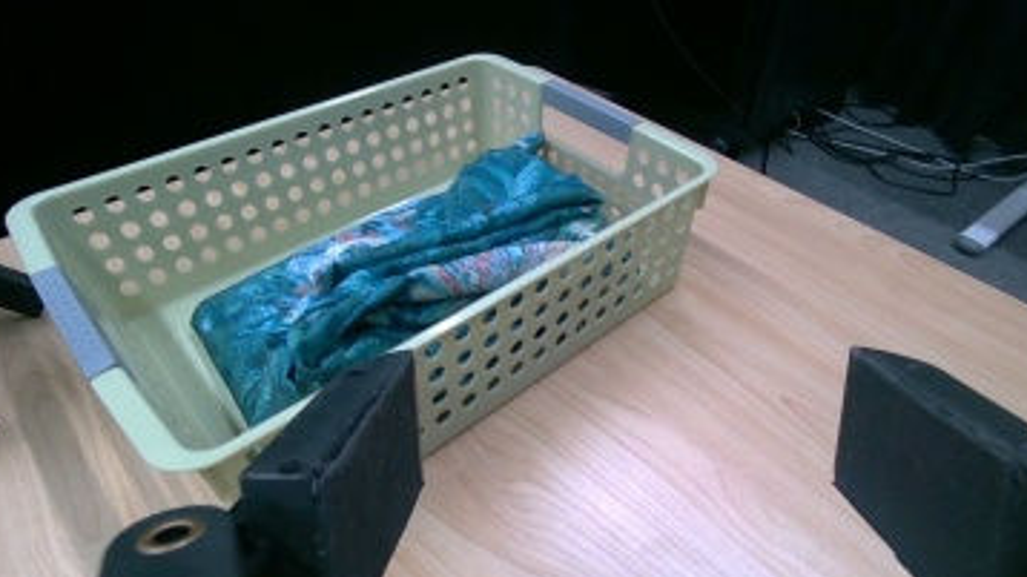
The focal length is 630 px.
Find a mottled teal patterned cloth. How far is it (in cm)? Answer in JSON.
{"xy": [339, 302], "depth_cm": 24.1}
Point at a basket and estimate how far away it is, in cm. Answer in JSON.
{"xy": [147, 236], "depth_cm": 34.0}
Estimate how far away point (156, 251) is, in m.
0.35
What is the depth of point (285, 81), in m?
1.39
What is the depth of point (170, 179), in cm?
33.9
